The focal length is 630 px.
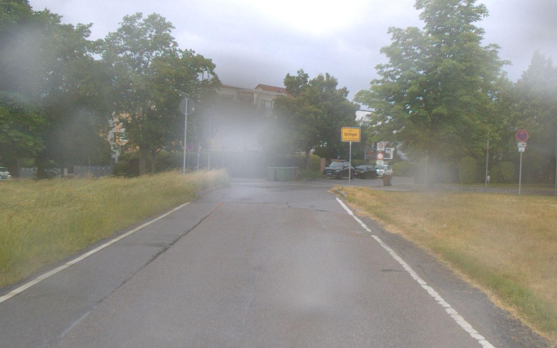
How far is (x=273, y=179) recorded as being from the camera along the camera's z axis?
5053 cm

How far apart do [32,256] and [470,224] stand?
845 cm

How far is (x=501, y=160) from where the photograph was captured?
180 ft

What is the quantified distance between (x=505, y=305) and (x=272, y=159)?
49.9 metres

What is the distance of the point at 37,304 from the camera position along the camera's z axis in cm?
652

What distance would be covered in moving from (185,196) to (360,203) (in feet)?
17.4

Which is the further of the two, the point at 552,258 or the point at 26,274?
the point at 552,258

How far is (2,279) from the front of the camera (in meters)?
8.09

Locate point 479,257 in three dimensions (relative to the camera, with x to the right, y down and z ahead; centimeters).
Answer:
(283, 112, 883)

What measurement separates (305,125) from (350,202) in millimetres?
32492

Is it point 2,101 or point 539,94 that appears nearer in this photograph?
point 2,101

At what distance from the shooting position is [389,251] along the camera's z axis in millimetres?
9860

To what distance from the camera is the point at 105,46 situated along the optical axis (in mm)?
38071

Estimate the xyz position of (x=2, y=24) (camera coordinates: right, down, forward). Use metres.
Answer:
(-13.54, -7.00, 31.72)

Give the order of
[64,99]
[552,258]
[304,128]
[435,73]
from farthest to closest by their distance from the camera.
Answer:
1. [304,128]
2. [64,99]
3. [435,73]
4. [552,258]

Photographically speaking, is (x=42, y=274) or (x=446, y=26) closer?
(x=42, y=274)

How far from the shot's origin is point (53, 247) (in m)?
10.0

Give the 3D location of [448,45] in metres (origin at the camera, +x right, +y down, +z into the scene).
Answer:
(8.05, -5.83, 29.51)

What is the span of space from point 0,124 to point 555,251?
2915 cm

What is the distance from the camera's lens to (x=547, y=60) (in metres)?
45.7

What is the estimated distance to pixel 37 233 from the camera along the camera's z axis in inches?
397

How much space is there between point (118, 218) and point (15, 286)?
5.86 m

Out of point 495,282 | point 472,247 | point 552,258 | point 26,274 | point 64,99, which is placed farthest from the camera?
point 64,99
